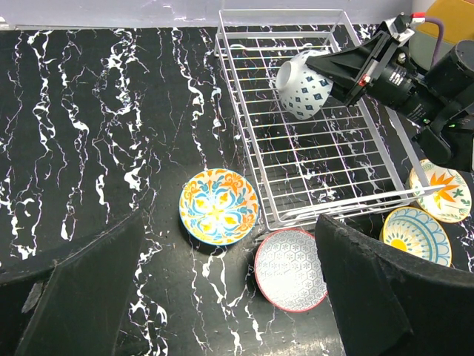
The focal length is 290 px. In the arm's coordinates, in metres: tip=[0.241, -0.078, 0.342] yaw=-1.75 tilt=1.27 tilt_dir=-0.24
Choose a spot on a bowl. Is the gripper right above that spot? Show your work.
Bowl: pixel (302, 85)
Spot straight below the gripper: (192, 272)
Error right in the picture ~ 0.144 m
Error up in the picture ~ 0.265 m
Picture right, in the arm's axes = (cos(yaw), sin(yaw)) = (cos(-1.75), sin(-1.75)) = (-0.178, -0.984)
Picture up, in the arm's axes = (-sin(yaw), cos(yaw)) = (0.984, -0.178)
Move = error right * picture right + error up * picture up = 0.144 * (-0.178, -0.984) + 0.265 * (0.984, -0.178) = (0.235, -0.189) m
Target = tip + move = (0.241, -0.078) + (0.235, -0.189) = (0.476, -0.267) m
Length of the move = sqrt(0.235**2 + (-0.189)**2) = 0.302 m
Lined up (within 0.02 m)? 0.302 >= 0.02, so no
